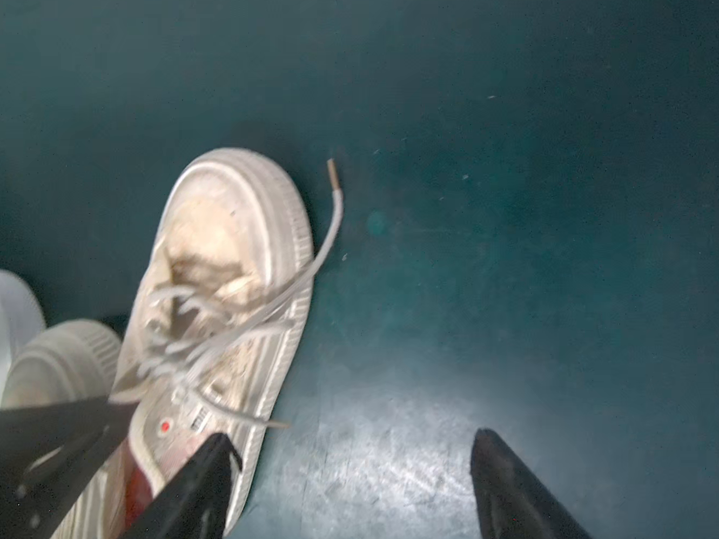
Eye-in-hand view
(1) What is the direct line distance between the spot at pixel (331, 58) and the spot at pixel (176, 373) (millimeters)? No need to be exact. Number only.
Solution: 209
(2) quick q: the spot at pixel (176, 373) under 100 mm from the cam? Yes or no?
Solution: no
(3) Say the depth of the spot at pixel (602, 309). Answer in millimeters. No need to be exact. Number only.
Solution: 207
